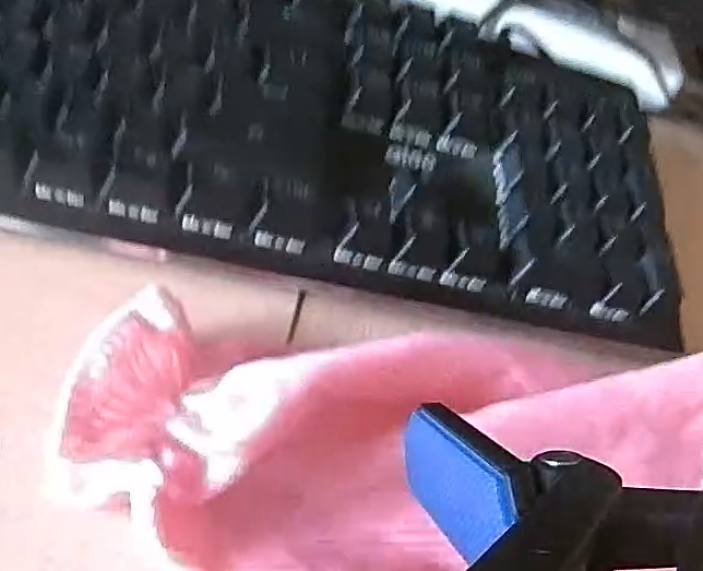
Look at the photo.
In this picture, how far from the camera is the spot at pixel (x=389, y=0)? 31.4 cm.
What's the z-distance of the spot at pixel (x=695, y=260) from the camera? 36.4 cm.
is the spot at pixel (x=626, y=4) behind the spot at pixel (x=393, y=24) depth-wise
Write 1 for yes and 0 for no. 1
